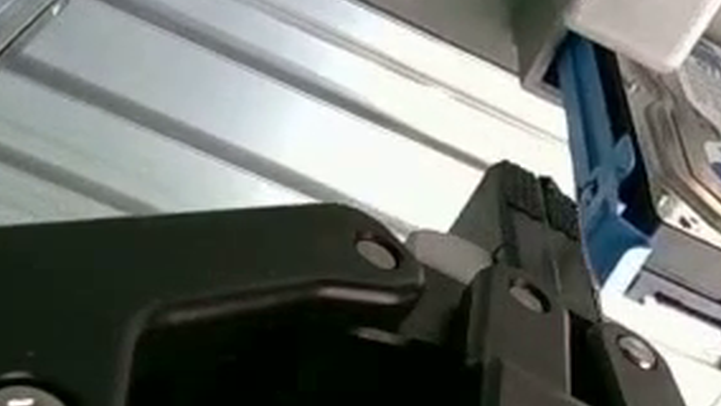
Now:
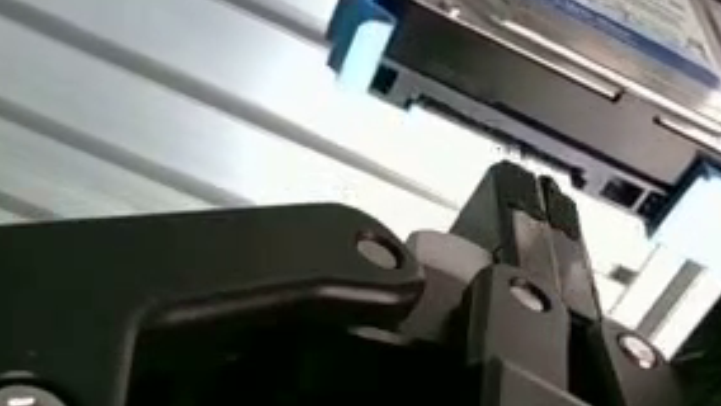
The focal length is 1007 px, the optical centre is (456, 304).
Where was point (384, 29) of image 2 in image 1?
[644, 252]
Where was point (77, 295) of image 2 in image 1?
on the gripper
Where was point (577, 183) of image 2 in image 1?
out of view
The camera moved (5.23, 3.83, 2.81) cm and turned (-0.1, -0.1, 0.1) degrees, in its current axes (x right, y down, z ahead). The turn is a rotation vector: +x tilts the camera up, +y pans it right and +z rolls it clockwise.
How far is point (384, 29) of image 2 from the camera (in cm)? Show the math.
In image 1: (644, 252)
Lens distortion: small
Corrected for the turn = (644, 252) rotated by (0.1, 0.1, -0.1) degrees = (646, 250)
Disparity in x = 646 - 384 = 262 px
Pixels from centre = 646 - 456 = 190 px
Depth = (focal length * move right - pixels from centre * move ahead) / disparity = (1007 * 5.23 - 190 * 2.81) / 262 = (5266.61 - 533.9) / 262 = 4732.71 / 262 = 18.1 cm
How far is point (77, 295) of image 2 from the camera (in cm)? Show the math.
In image 1: it moves with the camera, so can't triangulate
Depth by eye: about 8.5 cm
